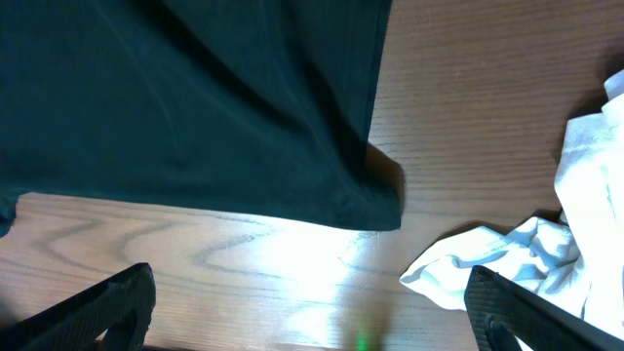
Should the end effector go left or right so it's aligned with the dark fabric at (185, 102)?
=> left
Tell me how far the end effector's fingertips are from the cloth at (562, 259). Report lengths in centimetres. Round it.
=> 23 centimetres
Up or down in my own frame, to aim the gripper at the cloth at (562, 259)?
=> down
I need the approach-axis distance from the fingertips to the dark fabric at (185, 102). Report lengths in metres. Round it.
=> 0.17 metres
